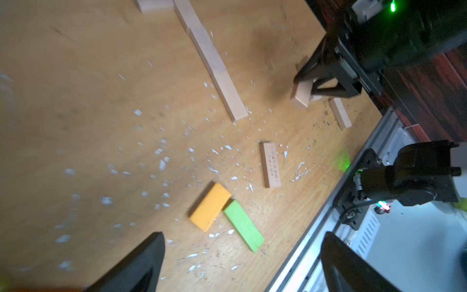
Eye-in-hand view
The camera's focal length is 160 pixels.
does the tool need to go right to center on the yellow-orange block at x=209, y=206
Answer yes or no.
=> no
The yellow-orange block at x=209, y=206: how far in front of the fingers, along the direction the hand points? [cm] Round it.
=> 11 cm
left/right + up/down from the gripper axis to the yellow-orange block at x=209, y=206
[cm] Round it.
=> left: 4 cm / down: 9 cm
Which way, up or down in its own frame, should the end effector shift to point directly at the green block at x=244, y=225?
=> down
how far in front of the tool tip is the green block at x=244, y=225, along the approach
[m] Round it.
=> 0.11 m
